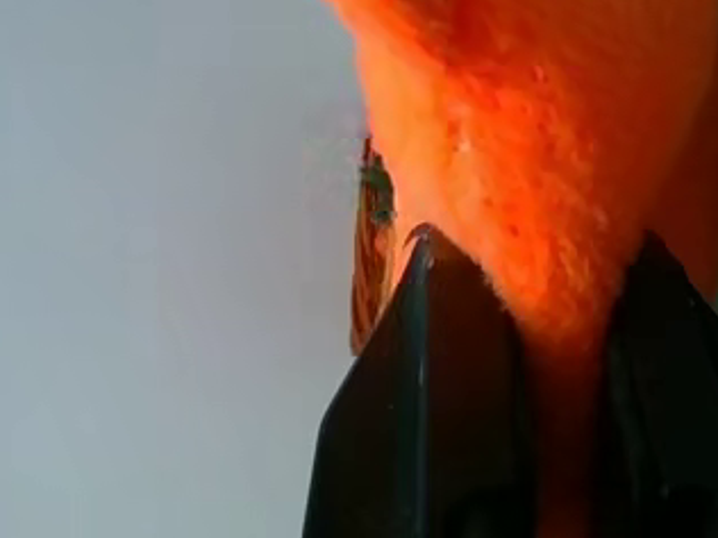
Can you tell how far pixel (637, 325) is from the camera? Use centimeters. Answer: roughly 6.9 cm
Work out how far pixel (614, 384) is from pixel (562, 21). Use centimeters. Answer: roughly 3.0 cm
Can you tell how far pixel (612, 391) is from the camera? Use centimeters. Answer: roughly 6.7 cm
what depth is pixel (537, 409) at
Use centimeters. Answer: roughly 7.2 cm
